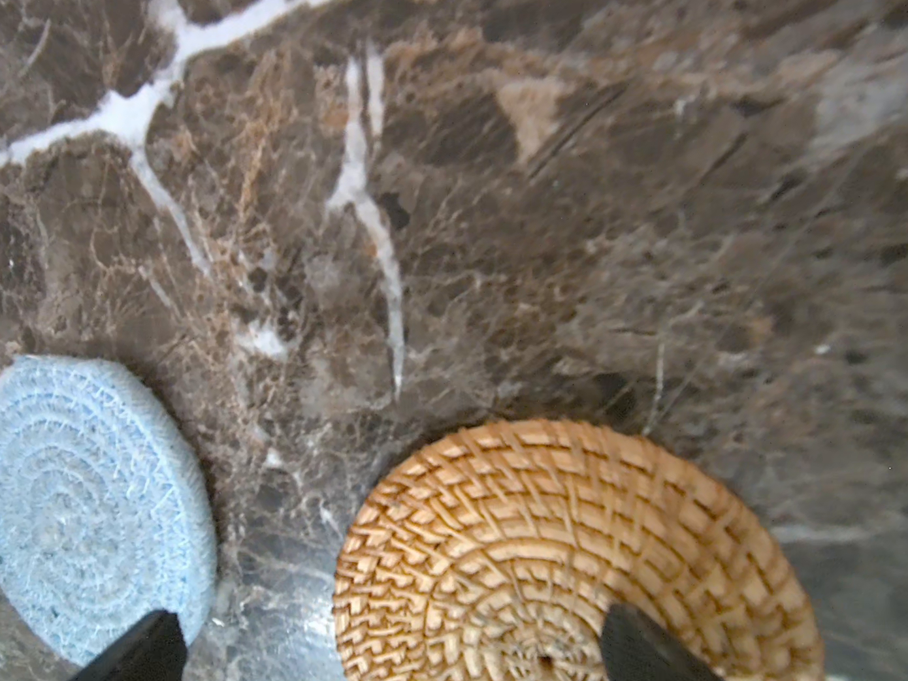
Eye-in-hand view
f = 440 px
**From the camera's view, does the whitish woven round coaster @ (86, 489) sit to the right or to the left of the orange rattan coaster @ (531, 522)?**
Left

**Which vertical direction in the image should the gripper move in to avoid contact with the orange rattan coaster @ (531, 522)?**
Down

